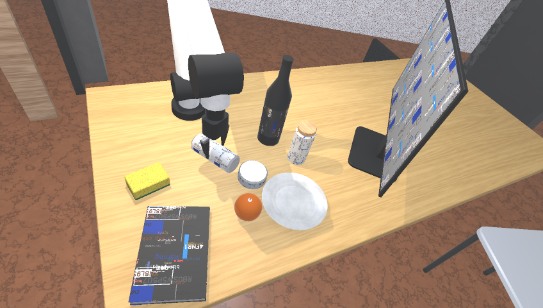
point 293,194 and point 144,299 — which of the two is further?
point 293,194

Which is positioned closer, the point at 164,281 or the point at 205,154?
the point at 164,281

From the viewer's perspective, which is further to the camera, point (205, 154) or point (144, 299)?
point (205, 154)

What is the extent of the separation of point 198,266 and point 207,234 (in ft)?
0.259

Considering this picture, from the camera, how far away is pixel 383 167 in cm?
84.5

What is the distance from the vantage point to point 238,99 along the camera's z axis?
1107mm

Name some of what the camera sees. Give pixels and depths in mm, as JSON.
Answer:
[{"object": "sponge", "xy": [147, 181], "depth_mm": 760}, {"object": "bottle", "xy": [276, 105], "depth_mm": 849}, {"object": "jar", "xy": [301, 142], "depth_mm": 861}, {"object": "can", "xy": [252, 174], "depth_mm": 838}]

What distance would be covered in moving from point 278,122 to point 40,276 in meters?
1.251

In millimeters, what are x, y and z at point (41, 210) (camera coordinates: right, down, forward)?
(-1136, 280, 1458)

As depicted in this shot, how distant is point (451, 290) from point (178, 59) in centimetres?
174.0

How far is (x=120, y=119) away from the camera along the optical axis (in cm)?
93.3

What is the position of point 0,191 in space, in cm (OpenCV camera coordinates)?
(-136.5, 18.9, 148.4)

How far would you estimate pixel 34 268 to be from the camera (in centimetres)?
128.7

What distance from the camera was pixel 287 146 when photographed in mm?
988

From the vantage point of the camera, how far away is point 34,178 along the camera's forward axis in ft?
5.128

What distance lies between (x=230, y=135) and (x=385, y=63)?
99.5cm

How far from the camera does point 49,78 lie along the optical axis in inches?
81.97

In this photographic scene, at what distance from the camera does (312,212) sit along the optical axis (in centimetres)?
82.5
